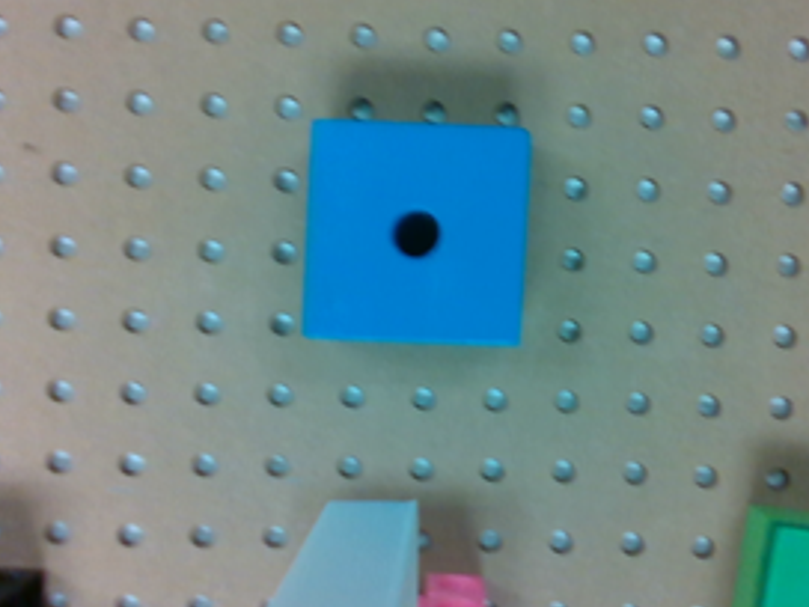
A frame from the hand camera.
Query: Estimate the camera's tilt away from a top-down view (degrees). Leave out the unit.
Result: 4
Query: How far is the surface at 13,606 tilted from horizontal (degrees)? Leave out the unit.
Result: 86
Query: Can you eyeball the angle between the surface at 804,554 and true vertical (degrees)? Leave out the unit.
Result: 89
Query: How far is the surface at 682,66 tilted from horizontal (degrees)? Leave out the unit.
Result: 0
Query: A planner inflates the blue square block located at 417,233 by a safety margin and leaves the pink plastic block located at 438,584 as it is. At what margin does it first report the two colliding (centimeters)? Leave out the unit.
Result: 8
